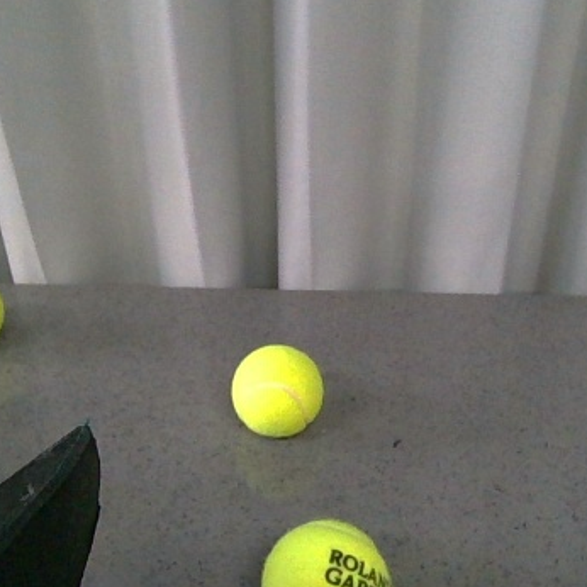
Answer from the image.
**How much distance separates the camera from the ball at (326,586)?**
~0.332 m

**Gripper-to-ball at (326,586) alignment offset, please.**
Left: 0.003 m, down: 0.219 m

